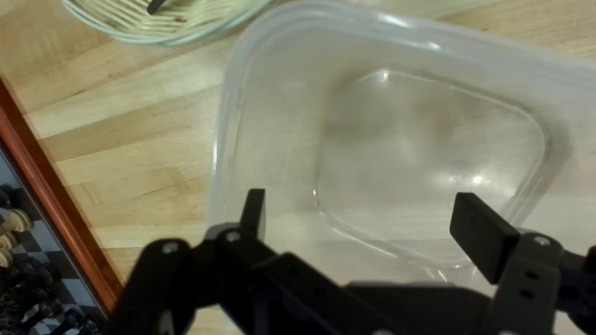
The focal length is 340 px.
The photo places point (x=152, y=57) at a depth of 0.248 m.
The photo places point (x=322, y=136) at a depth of 0.225 m.
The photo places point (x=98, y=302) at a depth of 0.394 m.
